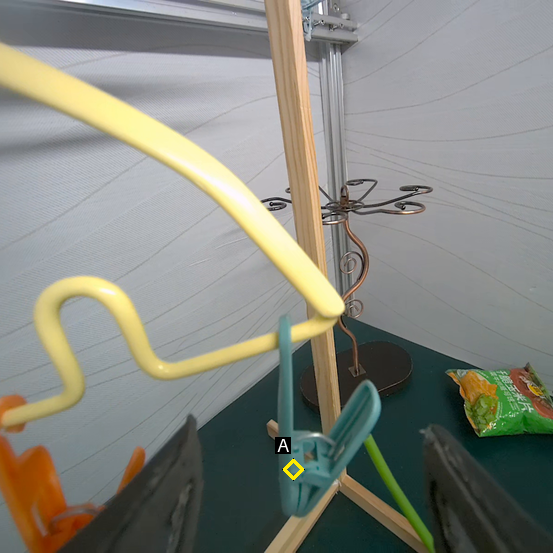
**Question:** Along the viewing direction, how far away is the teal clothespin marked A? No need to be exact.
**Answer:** 10 cm

